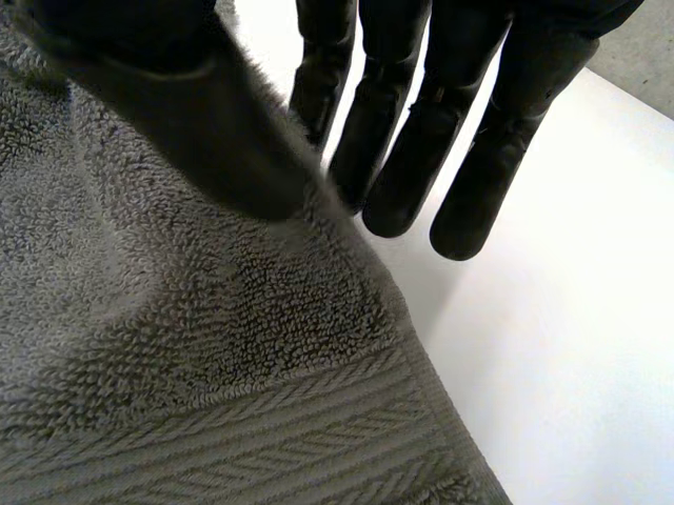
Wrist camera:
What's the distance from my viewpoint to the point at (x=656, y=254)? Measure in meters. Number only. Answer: 0.265
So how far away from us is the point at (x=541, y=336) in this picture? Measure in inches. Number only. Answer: 7.5
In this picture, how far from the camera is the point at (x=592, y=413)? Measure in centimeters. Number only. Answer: 17.4
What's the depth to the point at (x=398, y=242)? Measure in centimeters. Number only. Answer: 20.0
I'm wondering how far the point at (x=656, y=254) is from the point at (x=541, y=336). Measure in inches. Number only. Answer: 5.5
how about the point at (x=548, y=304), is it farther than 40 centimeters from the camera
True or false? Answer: False.
